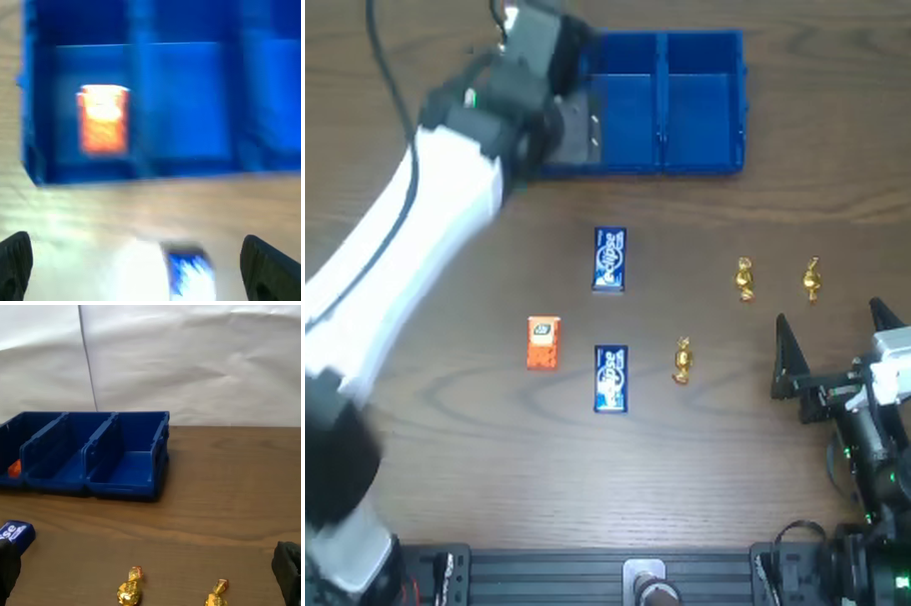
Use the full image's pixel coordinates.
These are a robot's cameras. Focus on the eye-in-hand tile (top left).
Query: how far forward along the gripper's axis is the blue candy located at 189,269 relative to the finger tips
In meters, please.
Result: About 0.110 meters.
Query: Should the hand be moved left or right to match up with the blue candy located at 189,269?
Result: Right.
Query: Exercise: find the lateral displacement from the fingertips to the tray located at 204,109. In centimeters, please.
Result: 6.6 centimeters right.
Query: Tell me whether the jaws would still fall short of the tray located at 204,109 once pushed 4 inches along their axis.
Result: Yep.
